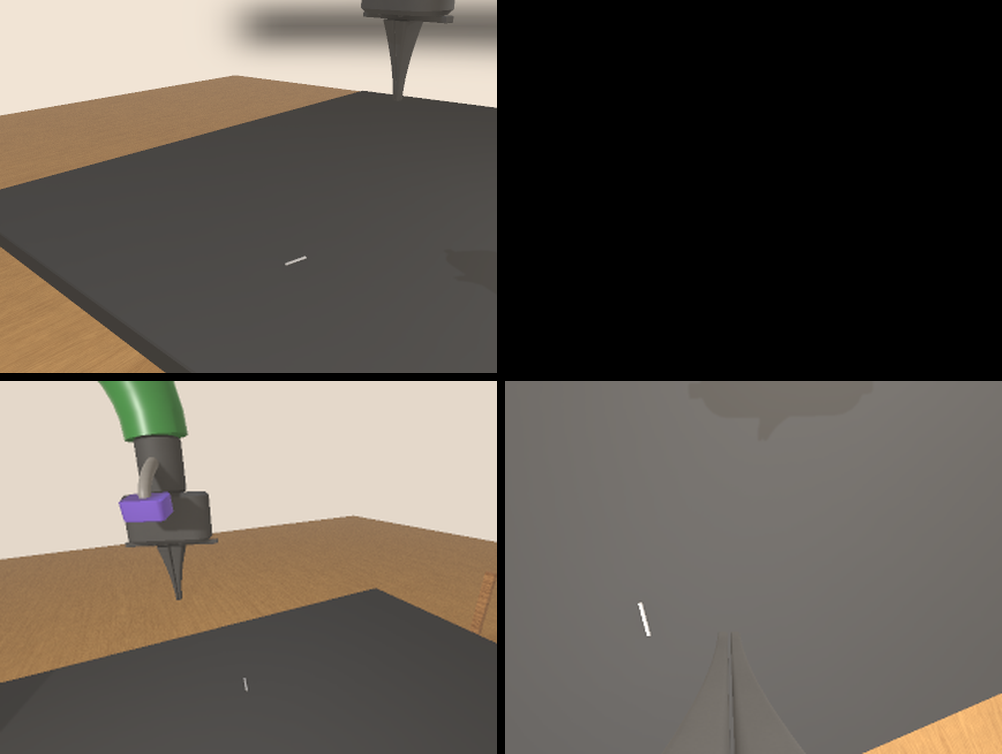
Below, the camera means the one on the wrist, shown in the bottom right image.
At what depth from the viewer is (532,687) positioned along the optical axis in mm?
380

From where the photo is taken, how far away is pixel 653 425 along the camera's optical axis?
1.090 feet

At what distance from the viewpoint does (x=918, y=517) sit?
1.198 feet

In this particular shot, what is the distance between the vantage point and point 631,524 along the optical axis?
35.0 centimetres

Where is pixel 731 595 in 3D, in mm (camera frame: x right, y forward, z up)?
(-22, 371, -26)

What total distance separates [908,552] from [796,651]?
14.2 centimetres

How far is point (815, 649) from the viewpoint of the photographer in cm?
38.8

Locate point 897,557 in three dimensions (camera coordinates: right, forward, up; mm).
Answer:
(135, 372, 10)

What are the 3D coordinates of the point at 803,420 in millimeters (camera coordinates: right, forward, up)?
(44, 340, 132)

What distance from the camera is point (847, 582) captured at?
0.375m

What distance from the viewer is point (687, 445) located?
33.8 cm

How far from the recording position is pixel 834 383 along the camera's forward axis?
33.4 cm

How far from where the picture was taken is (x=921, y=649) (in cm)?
39.4
